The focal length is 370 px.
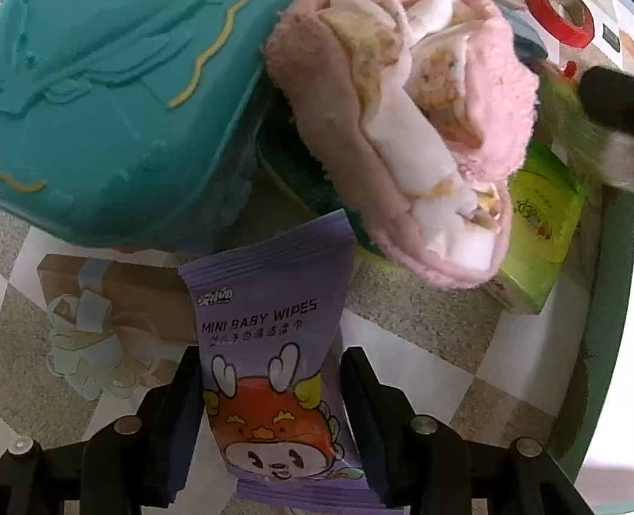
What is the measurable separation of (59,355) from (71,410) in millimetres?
24

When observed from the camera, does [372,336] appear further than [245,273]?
Yes

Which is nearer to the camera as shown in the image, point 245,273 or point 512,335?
point 245,273

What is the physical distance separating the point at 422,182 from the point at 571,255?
5.79 inches

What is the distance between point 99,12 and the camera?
0.159 feet

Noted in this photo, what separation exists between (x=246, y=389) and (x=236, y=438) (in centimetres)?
1.7

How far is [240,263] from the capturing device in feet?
0.325

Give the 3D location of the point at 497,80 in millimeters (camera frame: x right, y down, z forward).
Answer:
(35, -33, 57)

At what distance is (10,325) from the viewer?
119 mm

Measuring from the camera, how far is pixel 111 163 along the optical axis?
1.97 inches

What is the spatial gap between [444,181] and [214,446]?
0.125 m

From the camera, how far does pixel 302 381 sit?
91 mm

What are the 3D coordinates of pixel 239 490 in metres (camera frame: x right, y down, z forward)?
(-0.028, 0.091, 0.120)

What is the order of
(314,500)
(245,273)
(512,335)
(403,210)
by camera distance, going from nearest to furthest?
(403,210) → (245,273) → (314,500) → (512,335)

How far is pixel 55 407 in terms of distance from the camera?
117mm

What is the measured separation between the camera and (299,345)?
92mm

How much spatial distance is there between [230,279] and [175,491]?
0.058 m

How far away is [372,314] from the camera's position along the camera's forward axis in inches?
5.36

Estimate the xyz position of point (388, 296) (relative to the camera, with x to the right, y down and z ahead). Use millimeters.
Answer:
(28, 15, 137)

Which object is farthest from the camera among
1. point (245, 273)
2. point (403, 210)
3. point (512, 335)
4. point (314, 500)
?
point (512, 335)

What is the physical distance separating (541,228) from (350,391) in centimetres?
9.5

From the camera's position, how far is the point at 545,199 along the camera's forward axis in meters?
0.124

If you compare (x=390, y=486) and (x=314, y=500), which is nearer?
(x=390, y=486)
